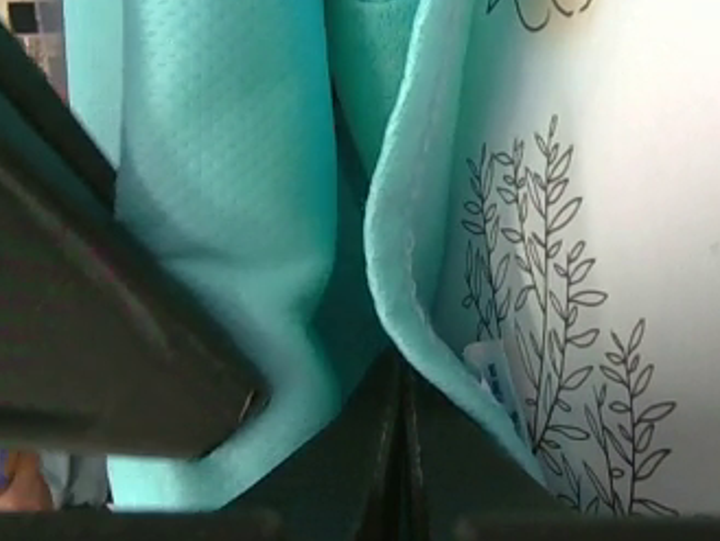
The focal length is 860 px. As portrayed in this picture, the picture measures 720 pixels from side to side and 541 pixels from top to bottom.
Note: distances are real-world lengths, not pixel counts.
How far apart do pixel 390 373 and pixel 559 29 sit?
2.16 inches

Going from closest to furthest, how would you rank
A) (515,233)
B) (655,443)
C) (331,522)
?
(331,522)
(655,443)
(515,233)

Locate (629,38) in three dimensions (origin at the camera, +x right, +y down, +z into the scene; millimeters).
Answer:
(29, -25, 92)

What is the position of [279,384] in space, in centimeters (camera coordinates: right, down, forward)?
(-1.0, 1.4, 10.6)

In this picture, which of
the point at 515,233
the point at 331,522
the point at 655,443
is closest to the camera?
the point at 331,522

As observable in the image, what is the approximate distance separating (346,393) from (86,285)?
0.04 m

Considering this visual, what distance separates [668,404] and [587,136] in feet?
0.11

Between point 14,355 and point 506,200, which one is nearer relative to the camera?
point 14,355

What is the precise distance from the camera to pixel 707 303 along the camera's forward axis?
0.09 metres

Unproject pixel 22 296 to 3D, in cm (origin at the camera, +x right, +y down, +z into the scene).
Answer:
(-3.7, 0.3, 9.7)

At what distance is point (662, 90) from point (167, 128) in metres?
0.06

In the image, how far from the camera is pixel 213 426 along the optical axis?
101 mm

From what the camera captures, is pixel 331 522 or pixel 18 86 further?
pixel 18 86

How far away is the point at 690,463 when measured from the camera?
0.09m

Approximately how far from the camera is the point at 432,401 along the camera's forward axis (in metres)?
0.12

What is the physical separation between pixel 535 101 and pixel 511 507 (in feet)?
0.17

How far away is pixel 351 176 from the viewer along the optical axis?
0.13 metres

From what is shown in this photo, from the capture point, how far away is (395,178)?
0.11 m

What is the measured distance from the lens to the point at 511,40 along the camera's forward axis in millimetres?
113

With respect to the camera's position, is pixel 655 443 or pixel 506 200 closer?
pixel 655 443

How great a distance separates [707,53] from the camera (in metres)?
0.08

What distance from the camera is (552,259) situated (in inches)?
4.39
